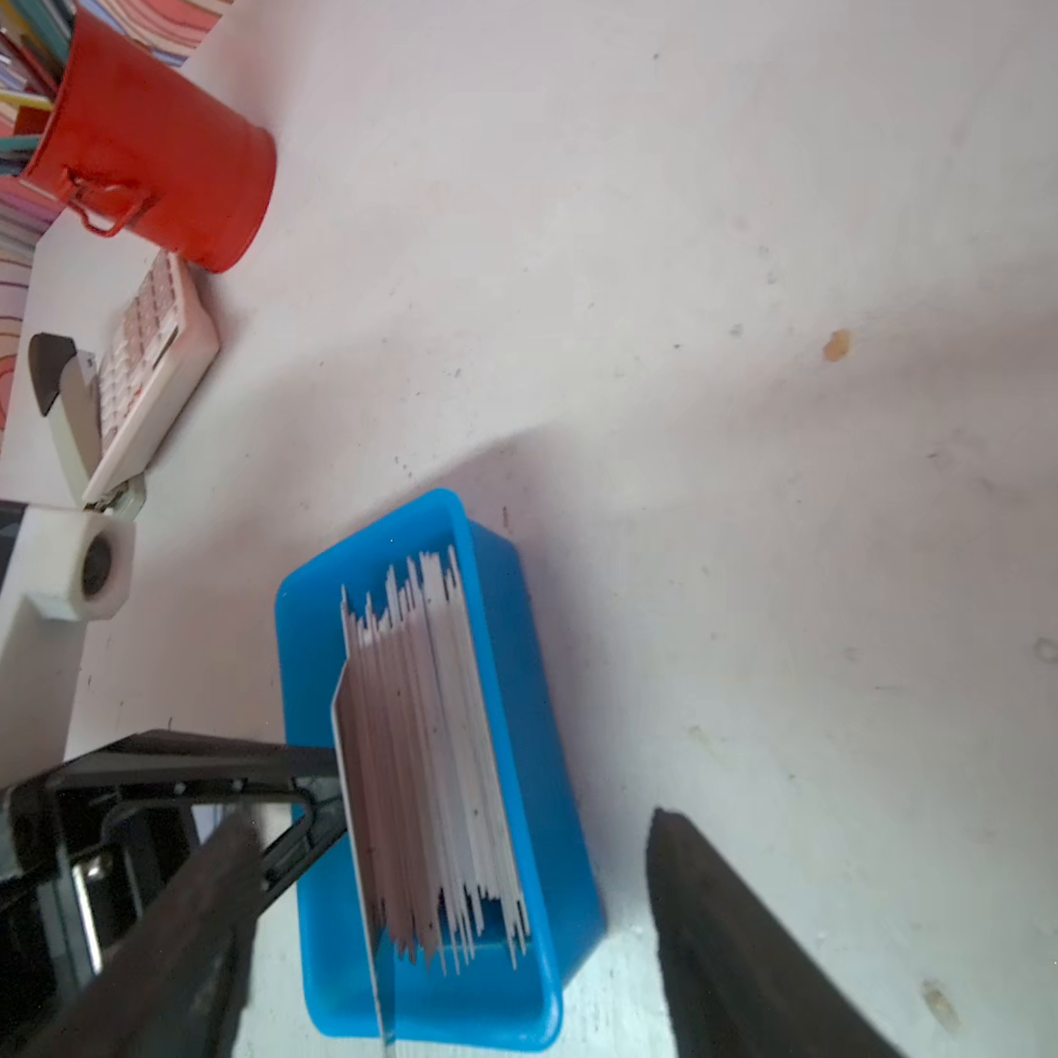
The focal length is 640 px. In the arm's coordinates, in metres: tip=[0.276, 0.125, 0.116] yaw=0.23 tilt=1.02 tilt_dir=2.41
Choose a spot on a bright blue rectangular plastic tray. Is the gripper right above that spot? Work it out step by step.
Bright blue rectangular plastic tray: at (496, 1007)
Where the gripper would land: (704, 781)
Offset right in the image ≈ -0.042 m
Offset up in the image ≈ -0.047 m
Image right, in the arm's axes = (cos(yaw), sin(yaw)) = (cos(0.23), sin(0.23)) = (0.974, 0.228)
Image up, in the arm's axes = (-sin(yaw), cos(yaw)) = (-0.228, 0.974)
Move = offset right * image right + offset up * image up = -0.042 * (0.974, 0.228) + (-0.047) * (-0.228, 0.974) = (-0.030, -0.055) m
New position = tip + move = (0.276, 0.125) + (-0.030, -0.055) = (0.246, 0.070) m
Distance to move = sqrt((-0.030)^2 + (-0.055)^2) = 0.063 m
Lined up (within 0.02 m)? 0.063 >= 0.02, so no
